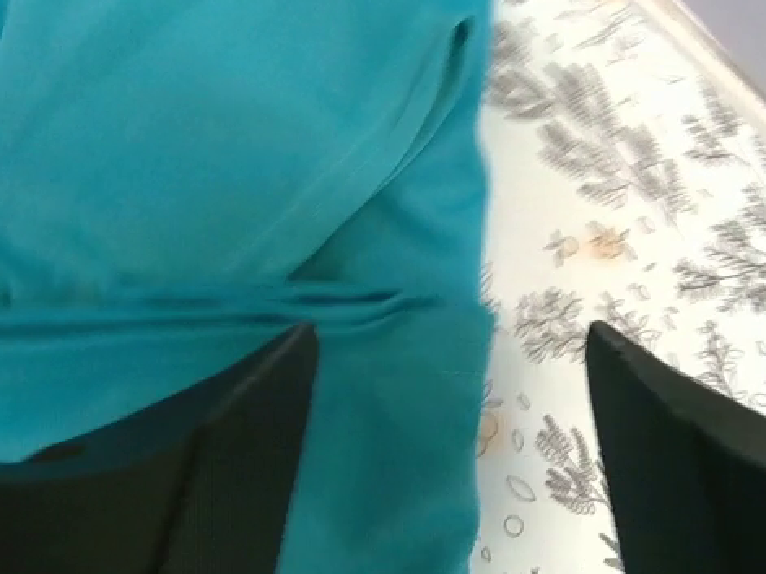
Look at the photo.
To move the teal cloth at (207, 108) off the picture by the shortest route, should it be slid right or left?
left
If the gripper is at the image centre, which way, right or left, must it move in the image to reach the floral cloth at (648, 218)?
right
